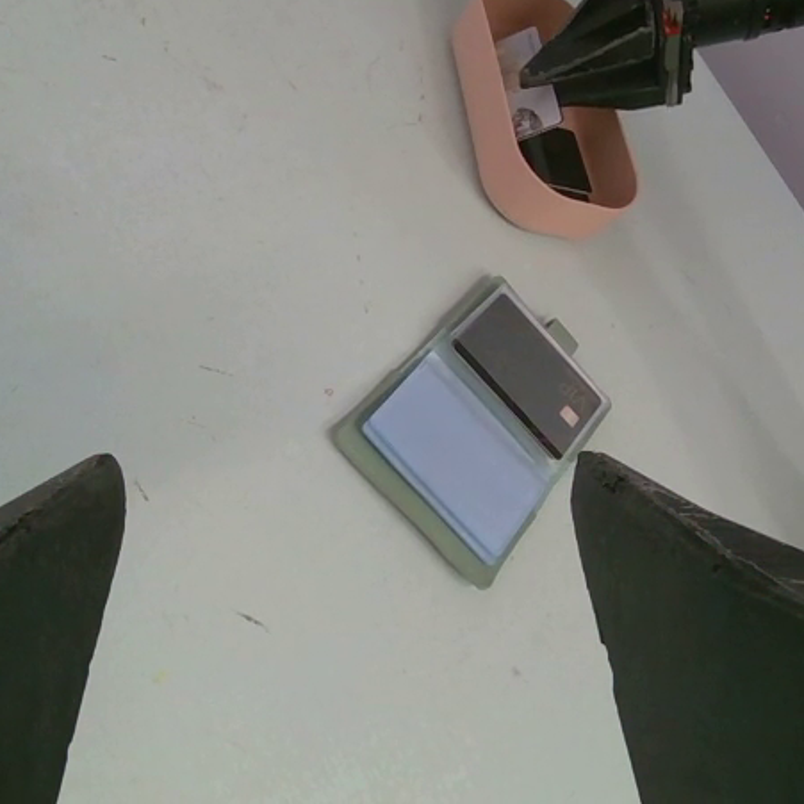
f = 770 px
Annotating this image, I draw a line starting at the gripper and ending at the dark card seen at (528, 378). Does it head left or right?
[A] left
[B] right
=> B
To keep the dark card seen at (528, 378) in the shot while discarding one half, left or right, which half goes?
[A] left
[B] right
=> A
